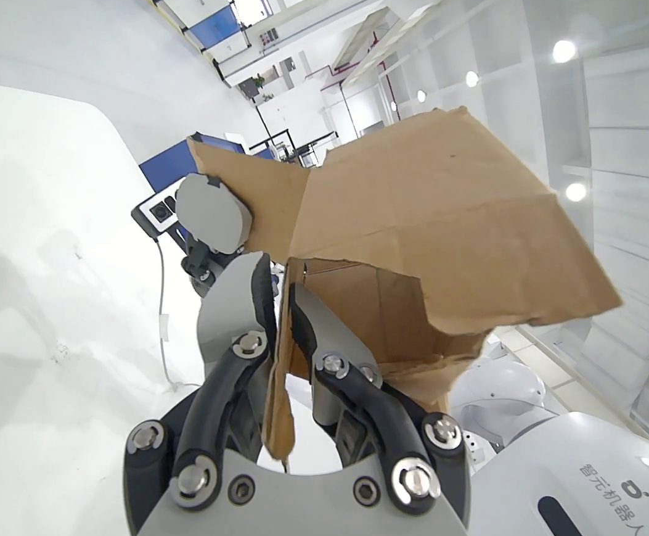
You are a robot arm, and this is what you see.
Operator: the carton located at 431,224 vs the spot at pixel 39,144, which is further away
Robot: the spot at pixel 39,144
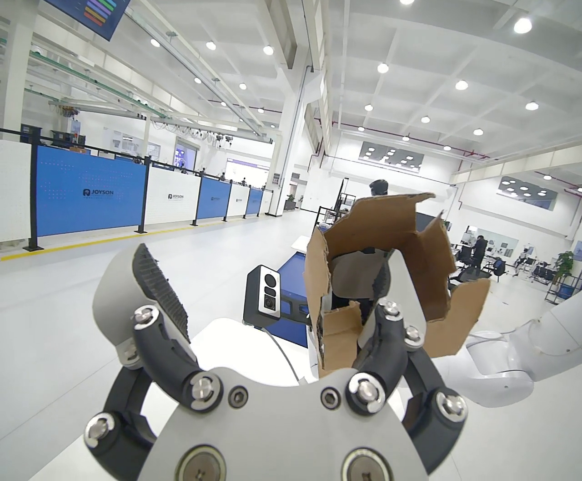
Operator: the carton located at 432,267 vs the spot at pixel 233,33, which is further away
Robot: the spot at pixel 233,33
